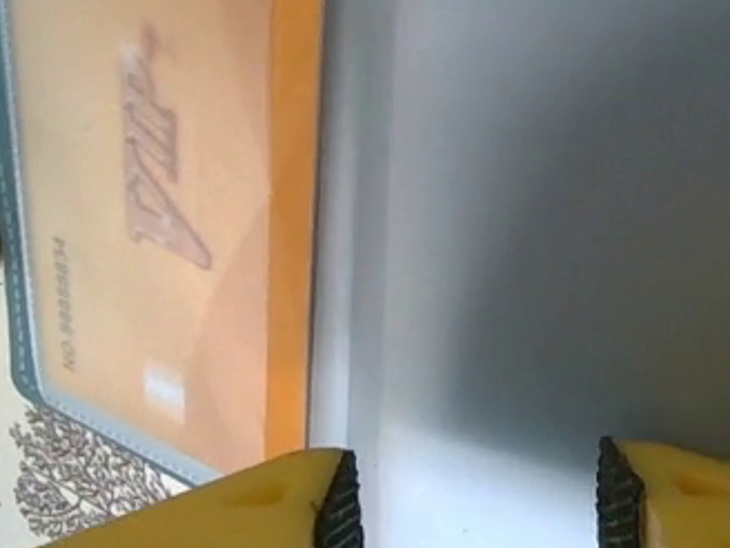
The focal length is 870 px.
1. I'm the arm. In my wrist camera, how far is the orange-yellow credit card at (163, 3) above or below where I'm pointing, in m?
0.042 m up
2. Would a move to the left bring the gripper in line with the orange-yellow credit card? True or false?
true
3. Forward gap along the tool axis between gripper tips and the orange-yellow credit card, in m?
0.040 m
